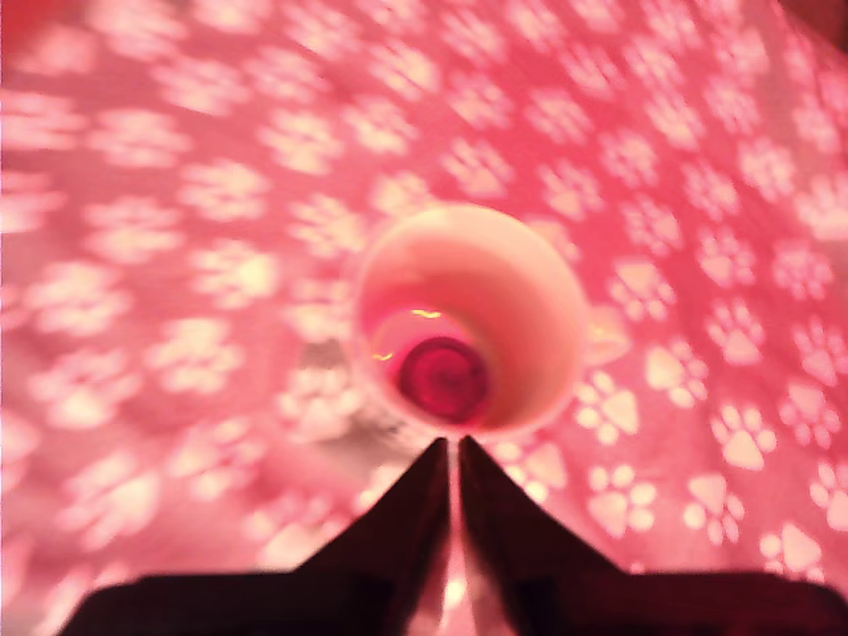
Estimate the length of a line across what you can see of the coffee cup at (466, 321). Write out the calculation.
Physical span ≈ 8.1 cm
Edge pixels: (351, 321), (588, 321)
Span in the image = 588 − 351 = 237 px
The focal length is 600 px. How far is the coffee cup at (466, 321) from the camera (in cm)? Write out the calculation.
Depth = focal length × physical span / span in the image = 600 × 8.1 / 237 = 20.5 cm
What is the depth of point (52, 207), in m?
0.257
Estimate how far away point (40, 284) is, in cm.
24.6
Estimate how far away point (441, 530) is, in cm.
10.1
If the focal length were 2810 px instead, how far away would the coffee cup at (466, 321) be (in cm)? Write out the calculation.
Depth = focal length × physical span / span in the image = 2810 × 8.1 / 237 = 96.0 cm
